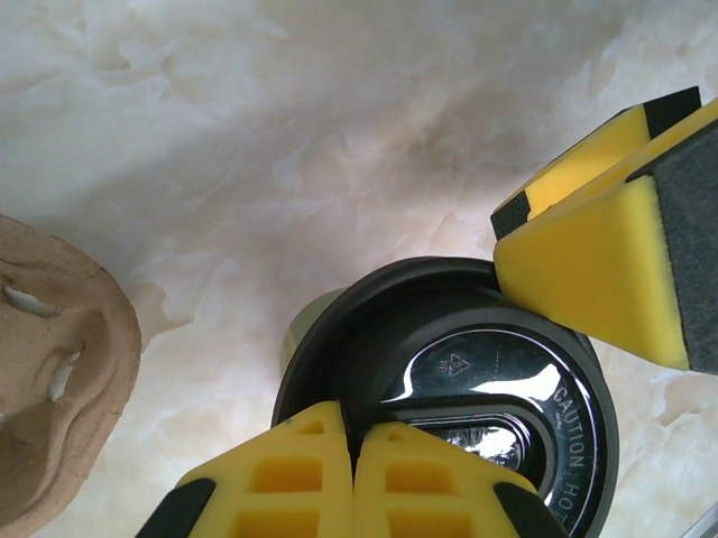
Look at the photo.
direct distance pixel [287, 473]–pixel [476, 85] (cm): 21.3
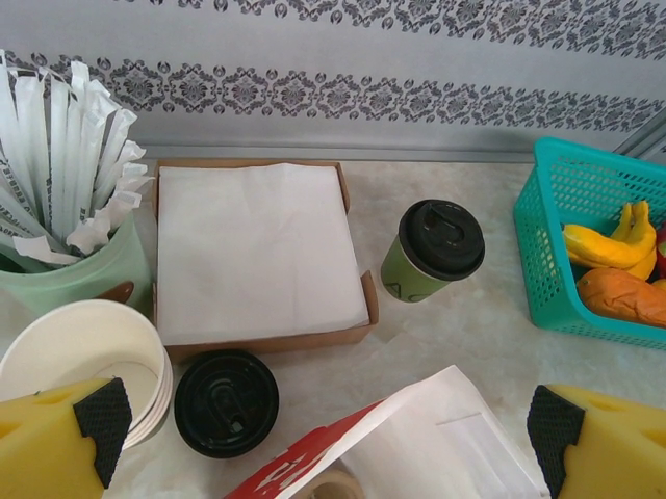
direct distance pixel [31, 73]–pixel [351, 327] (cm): 31.4
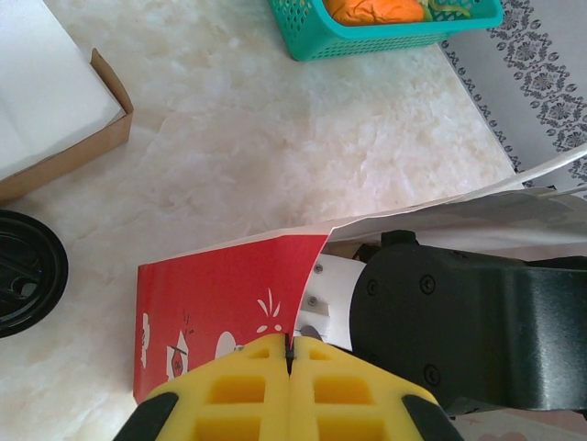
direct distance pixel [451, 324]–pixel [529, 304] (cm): 2.1
